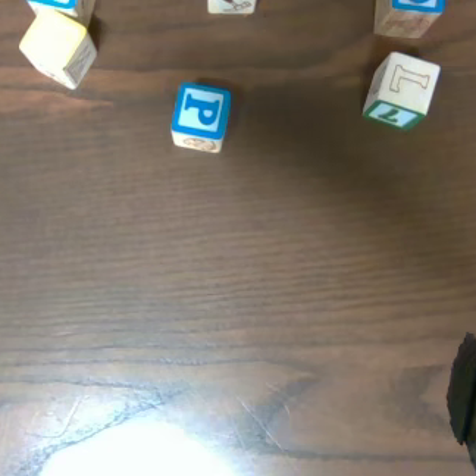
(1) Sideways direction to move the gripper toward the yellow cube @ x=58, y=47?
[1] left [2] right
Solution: [1]
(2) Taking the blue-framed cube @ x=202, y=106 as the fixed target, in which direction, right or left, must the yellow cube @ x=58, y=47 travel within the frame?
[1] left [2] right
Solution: [2]
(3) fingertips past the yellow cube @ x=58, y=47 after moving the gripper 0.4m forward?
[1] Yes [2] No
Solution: [1]
